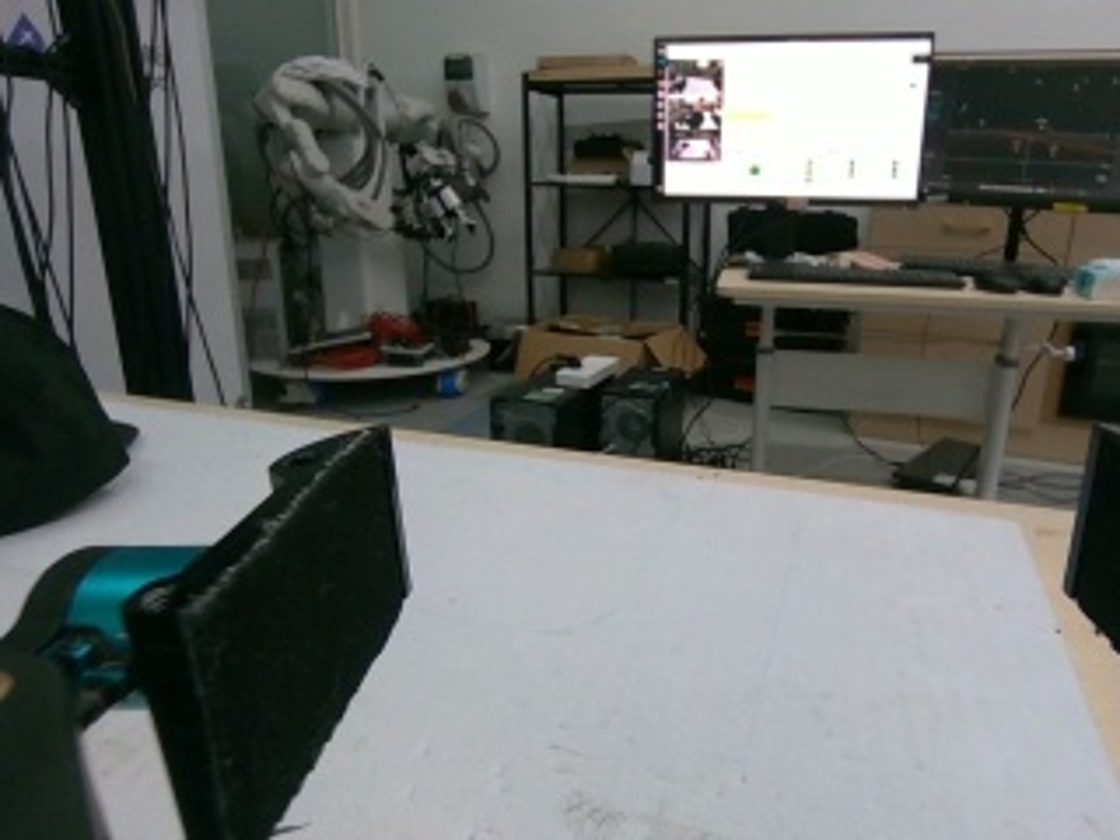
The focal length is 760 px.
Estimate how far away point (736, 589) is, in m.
0.372
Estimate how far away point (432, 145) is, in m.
3.314
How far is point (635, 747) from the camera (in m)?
0.267
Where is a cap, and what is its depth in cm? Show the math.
Pixel: (1, 421)
Opposite edges: (24, 316), (24, 530)
Span in the image = 530 - 316 = 214 px
Real span ≈ 12.2 cm
Distance from the camera = focal length · real span / span in the image = 760 · 12.2 / 214 = 43.3 cm
